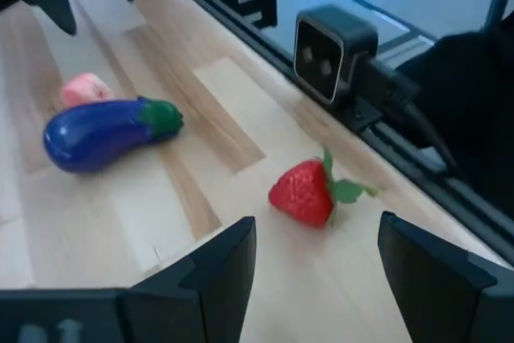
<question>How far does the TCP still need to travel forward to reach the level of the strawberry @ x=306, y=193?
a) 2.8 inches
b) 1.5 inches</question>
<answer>b</answer>
